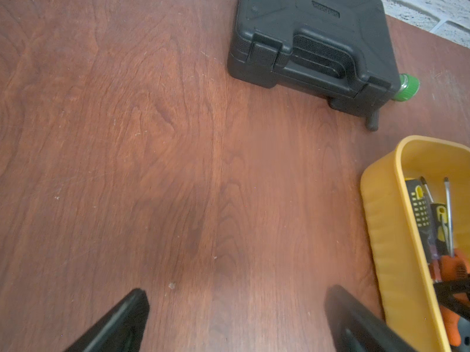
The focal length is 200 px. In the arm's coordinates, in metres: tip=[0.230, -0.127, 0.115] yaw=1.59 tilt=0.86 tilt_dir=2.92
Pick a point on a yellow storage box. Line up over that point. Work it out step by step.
Yellow storage box: pixel (404, 287)
Where the gripper would land: (210, 275)
Gap right in the picture ~ 0.186 m
Gap up in the picture ~ -0.013 m
Picture right, in the arm's axes = (cos(yaw), sin(yaw)) = (cos(1.59), sin(1.59)) = (-0.019, 1.000)
Picture up, in the arm's axes = (-sin(yaw), cos(yaw)) = (-1.000, -0.019)
Move = gap right * picture right + gap up * picture up = 0.186 * (-0.019, 1.000) + (-0.013) * (-1.000, -0.019) = (0.009, 0.186) m
Goal = tip + move = (0.230, -0.127) + (0.009, 0.186) = (0.239, 0.059) m
Distance to move = sqrt(0.009**2 + 0.186**2) = 0.186 m
Lined up already (within 0.02 m)? 0.186 >= 0.02, so no
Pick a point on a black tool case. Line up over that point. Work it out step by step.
Black tool case: pixel (312, 45)
Where the gripper would land: (210, 275)
Gap right in the picture ~ 0.112 m
Gap up in the picture ~ 0.254 m
Picture right, in the arm's axes = (cos(yaw), sin(yaw)) = (cos(1.59), sin(1.59)) = (-0.019, 1.000)
Picture up, in the arm's axes = (-sin(yaw), cos(yaw)) = (-1.000, -0.019)
Move = gap right * picture right + gap up * picture up = 0.112 * (-0.019, 1.000) + 0.254 * (-1.000, -0.019) = (-0.256, 0.107) m
Goal = tip + move = (0.230, -0.127) + (-0.256, 0.107) = (-0.026, -0.020) m
Distance to move = sqrt((-0.256)**2 + 0.107**2) = 0.277 m
Lined up already (within 0.02 m)? 0.277 >= 0.02, so no
